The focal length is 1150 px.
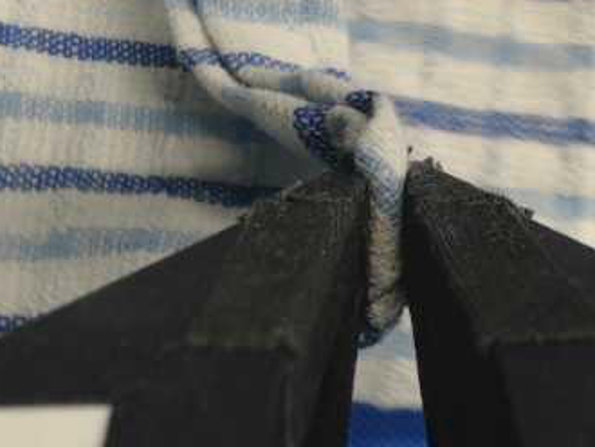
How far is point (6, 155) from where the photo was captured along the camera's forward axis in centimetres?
19.0

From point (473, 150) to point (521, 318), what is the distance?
114 mm

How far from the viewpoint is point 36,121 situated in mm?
191

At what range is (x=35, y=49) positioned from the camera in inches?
7.65

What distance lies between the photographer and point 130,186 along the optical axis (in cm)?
19.2

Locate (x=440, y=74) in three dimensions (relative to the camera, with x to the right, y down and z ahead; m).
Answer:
(0.025, -0.026, 0.202)

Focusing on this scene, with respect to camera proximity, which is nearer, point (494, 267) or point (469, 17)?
point (494, 267)

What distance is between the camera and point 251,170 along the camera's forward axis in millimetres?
193

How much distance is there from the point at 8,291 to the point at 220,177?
0.04 m

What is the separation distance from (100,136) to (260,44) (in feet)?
0.10

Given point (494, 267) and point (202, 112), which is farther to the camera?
point (202, 112)

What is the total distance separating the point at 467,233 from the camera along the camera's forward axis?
0.11m

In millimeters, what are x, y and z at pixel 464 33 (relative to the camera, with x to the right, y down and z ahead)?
(30, -34, 204)

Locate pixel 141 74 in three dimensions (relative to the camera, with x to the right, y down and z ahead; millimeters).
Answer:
(-26, -25, 194)

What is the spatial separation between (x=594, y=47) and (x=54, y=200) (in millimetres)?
98

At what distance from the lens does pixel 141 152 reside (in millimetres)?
191

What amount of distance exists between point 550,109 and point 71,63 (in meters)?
0.08

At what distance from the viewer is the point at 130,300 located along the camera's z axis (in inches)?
3.64

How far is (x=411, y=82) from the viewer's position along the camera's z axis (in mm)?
201

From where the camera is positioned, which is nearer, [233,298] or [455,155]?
[233,298]
